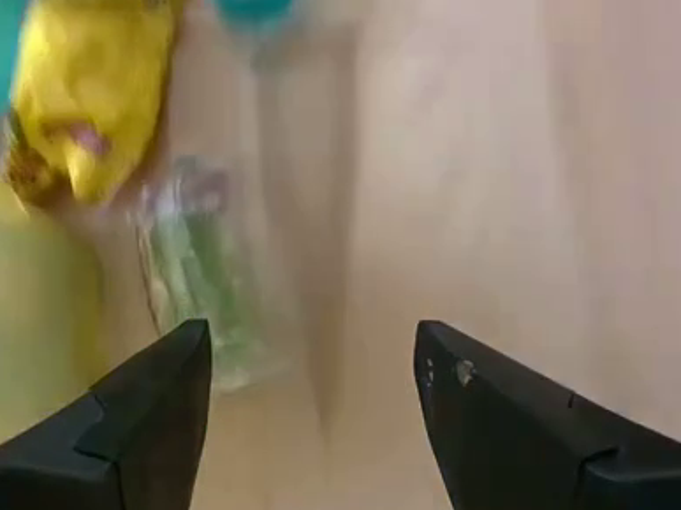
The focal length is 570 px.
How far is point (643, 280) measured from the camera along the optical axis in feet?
0.532

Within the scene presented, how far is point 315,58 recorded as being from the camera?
6.77 inches

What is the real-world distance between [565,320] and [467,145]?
0.181 feet

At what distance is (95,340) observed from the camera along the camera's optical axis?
16.4cm

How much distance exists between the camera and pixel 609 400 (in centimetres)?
15.9

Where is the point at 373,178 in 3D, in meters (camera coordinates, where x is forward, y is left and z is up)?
(0.168, -0.009, 0.022)

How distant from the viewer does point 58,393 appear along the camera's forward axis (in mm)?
139

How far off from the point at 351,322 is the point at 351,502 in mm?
49

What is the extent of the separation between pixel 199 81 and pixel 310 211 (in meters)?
0.054

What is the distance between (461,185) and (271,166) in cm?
5.5

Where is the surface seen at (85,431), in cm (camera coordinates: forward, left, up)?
(6.1, 2.9, -2.0)

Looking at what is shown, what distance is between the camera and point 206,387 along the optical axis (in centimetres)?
9.5

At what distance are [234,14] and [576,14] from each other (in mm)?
97

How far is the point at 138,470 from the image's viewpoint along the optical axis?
0.060 m

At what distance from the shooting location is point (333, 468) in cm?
16.0

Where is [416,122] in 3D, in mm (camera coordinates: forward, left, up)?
(169, -21, 39)

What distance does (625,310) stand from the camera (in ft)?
0.530

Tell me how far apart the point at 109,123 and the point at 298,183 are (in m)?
0.057
